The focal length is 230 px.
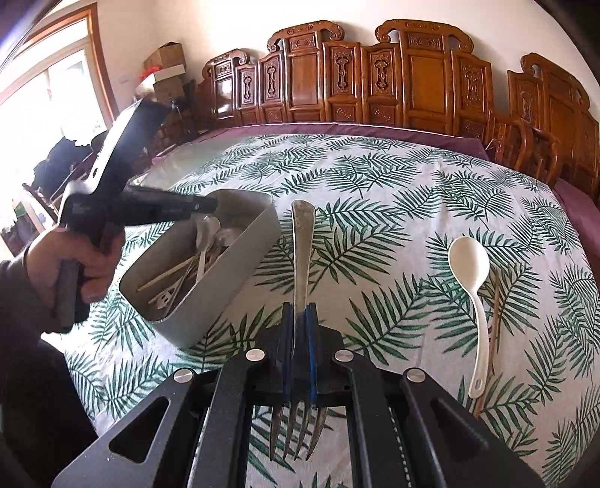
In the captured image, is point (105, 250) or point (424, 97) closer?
point (105, 250)

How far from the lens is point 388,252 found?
0.833 feet

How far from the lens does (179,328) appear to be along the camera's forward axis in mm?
181

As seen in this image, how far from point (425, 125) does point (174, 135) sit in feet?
5.711

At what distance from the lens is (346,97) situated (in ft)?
3.370

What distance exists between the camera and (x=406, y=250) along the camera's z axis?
9.87 inches

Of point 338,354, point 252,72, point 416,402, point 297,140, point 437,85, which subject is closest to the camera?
point 416,402

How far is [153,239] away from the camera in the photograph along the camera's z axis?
36.1 cm

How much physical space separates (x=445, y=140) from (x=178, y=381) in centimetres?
113.2

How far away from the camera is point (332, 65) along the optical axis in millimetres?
955

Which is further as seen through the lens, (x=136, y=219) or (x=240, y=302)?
(x=240, y=302)

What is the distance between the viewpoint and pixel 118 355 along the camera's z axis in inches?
7.79

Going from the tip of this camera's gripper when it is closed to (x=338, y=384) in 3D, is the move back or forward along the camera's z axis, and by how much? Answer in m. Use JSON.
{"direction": "back", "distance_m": 0.061}

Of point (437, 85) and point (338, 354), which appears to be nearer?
point (338, 354)

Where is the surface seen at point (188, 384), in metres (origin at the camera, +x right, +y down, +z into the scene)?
(-0.037, 0.044, 0.062)

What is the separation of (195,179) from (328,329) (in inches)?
21.60

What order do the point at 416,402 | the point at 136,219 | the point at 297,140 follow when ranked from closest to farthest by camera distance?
the point at 416,402, the point at 136,219, the point at 297,140

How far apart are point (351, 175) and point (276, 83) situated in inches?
48.55

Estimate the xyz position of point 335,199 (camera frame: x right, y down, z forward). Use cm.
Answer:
(5.6, -8.4, 34.8)

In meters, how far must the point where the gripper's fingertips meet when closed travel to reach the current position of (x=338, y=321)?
0.087

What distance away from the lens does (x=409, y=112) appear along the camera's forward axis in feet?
2.944

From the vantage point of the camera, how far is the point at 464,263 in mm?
204

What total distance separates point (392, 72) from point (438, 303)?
1.196m

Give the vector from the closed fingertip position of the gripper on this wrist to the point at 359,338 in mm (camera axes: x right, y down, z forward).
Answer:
(52, 38, 59)

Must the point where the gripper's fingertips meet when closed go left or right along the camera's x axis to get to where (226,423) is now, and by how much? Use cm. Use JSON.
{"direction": "left", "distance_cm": 2.1}

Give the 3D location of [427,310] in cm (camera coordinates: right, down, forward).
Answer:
(12.4, 5.5, 19.3)

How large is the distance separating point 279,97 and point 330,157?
42.87 inches
